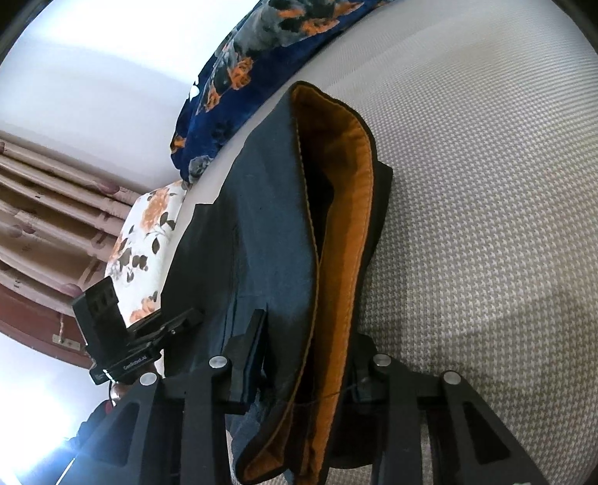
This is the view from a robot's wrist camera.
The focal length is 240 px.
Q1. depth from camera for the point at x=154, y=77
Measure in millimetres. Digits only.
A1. 474

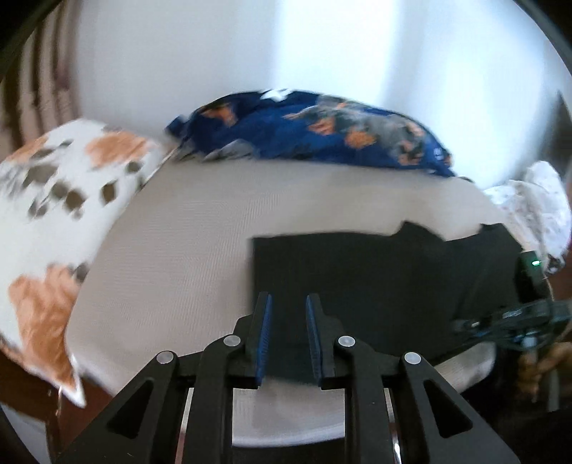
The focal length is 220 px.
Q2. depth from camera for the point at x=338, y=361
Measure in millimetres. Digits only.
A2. 70

